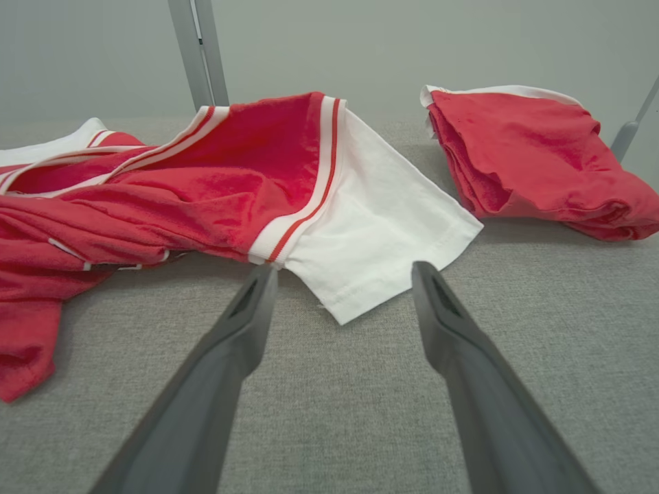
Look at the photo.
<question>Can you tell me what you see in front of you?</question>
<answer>I see red garments with white parts lying on a grey surface, with my two gripper fingers in the foreground.</answer>
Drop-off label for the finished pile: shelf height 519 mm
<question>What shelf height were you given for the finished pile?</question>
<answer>519 mm</answer>
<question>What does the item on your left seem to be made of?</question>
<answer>It seems to be made of soft fabric.</answer>
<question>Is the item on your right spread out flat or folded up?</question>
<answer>Folded up</answer>
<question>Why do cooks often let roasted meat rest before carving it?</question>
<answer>Resting helps the meat keep more of its juices when it is cut.</answer>
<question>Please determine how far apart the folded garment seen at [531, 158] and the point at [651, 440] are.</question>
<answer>187 millimeters.</answer>
